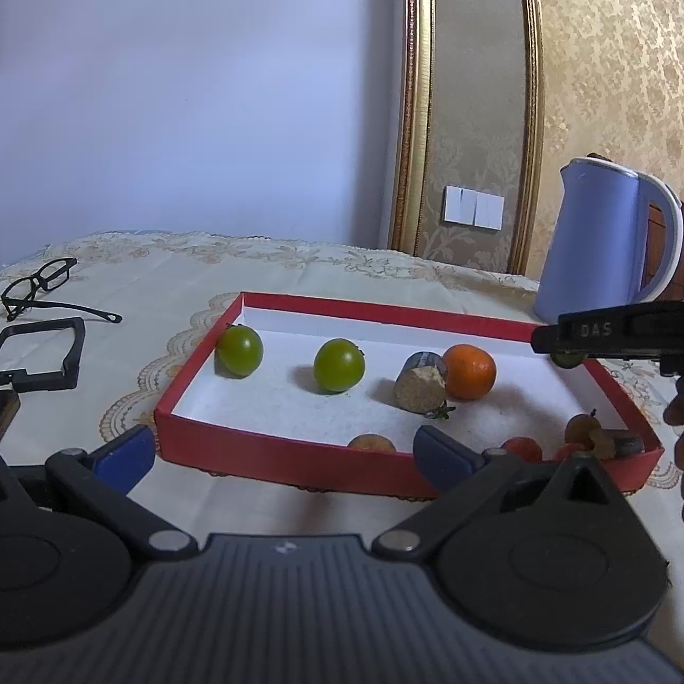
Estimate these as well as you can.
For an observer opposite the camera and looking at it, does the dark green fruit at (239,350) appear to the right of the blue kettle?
Yes
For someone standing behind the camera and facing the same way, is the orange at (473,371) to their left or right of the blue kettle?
Left
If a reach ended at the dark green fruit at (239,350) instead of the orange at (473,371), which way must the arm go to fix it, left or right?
Right
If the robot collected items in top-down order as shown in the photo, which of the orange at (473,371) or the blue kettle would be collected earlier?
The blue kettle
